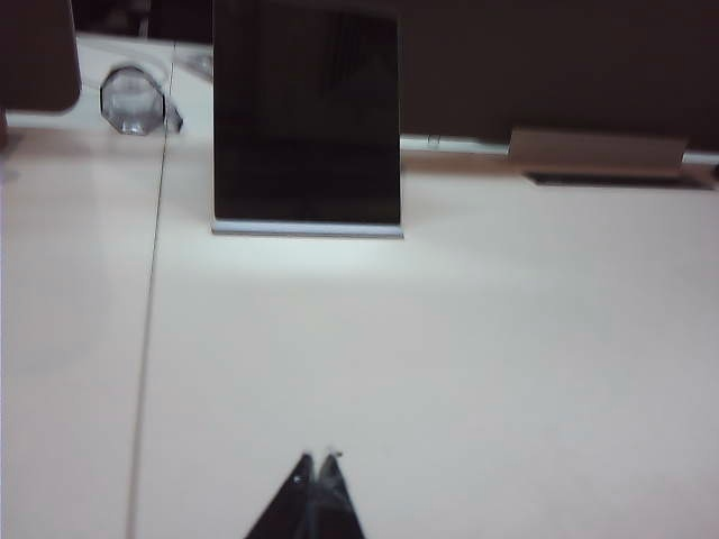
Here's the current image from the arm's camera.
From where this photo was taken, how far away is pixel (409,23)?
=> 68.6 cm or so.
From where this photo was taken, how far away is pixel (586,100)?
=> 82.7 cm or so.
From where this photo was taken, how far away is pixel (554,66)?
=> 77.6 cm or so.
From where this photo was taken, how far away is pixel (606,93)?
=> 82.7 cm or so.
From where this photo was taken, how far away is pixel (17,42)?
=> 55.2 cm or so.
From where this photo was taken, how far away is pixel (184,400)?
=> 30.2 cm or so.
